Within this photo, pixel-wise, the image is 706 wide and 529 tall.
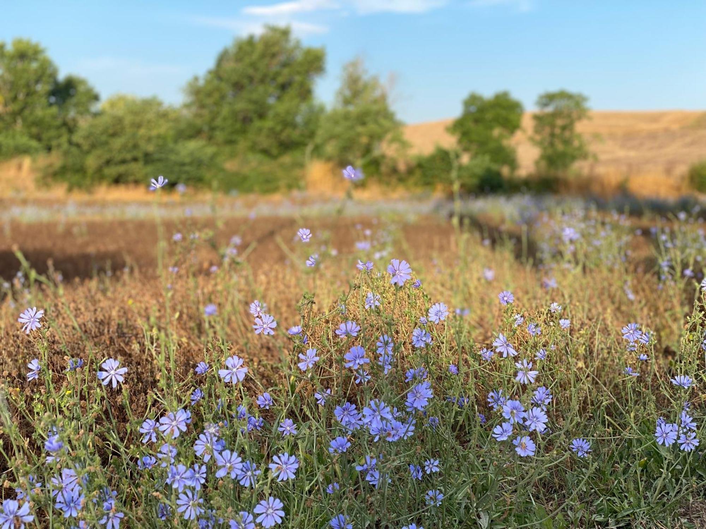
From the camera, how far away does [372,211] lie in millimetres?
11766

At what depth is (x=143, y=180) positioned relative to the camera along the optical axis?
21219 mm

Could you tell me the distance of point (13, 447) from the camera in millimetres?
1646

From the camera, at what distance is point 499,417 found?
188cm

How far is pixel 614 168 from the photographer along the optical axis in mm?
20156

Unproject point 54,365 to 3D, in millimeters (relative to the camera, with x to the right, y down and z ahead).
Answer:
(-1247, 423, 2439)

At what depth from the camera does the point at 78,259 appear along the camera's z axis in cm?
645

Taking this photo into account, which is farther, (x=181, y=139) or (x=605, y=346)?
(x=181, y=139)

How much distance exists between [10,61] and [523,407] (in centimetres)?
3681

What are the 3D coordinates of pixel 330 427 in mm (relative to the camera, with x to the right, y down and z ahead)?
(-77, 561, 2002)

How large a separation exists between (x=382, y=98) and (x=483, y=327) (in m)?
21.7

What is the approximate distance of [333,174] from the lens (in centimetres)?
2225

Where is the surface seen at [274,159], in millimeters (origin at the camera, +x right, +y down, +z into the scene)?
(-3702, -4928, 27375)

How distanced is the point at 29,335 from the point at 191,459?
141 cm

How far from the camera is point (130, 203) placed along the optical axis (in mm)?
14758

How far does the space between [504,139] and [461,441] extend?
2015 cm

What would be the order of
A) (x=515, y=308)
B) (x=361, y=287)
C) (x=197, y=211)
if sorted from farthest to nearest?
(x=197, y=211) → (x=515, y=308) → (x=361, y=287)

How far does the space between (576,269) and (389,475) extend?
2818 millimetres

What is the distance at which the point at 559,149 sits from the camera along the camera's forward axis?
18969 mm

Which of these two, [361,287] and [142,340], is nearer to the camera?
[361,287]

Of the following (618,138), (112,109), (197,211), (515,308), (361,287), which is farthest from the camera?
(618,138)

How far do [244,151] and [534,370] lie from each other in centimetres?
2605

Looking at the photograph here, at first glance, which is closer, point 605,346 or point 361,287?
point 361,287
